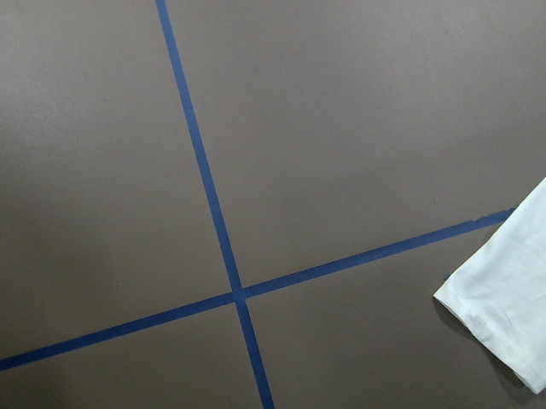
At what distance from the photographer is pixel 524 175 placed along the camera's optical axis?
0.381 m

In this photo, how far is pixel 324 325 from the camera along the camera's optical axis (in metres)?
0.362

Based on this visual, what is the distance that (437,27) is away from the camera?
0.413 meters

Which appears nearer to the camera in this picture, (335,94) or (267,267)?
(267,267)

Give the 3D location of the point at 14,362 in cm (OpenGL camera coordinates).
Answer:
(-24.0, -14.5, -36.6)

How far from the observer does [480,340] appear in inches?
13.80

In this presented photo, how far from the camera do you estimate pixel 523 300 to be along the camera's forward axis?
0.357 m

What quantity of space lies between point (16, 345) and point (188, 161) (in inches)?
9.26

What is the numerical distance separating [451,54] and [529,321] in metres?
0.269

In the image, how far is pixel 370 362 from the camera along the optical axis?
35.4 cm

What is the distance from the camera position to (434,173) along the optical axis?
1.261 feet

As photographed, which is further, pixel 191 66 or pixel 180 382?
pixel 191 66

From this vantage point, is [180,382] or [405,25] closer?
[180,382]

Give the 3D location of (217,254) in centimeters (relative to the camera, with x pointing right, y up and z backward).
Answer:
(-5.3, -4.5, -37.7)

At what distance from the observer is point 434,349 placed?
354 millimetres

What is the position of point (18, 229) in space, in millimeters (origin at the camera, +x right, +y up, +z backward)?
(-251, -22, -389)

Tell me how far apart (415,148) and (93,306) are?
343 millimetres

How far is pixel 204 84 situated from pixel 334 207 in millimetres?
184

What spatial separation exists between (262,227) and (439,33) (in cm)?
27.3

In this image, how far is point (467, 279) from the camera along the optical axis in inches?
14.24

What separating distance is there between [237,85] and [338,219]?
0.563ft
